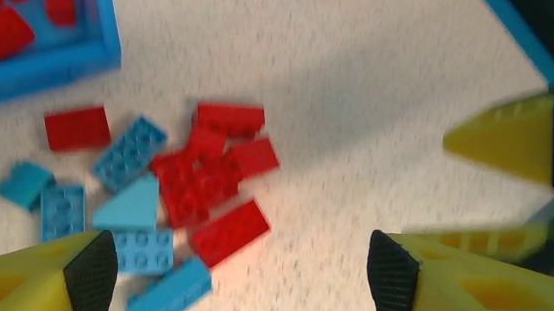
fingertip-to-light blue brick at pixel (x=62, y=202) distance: 9.7 in
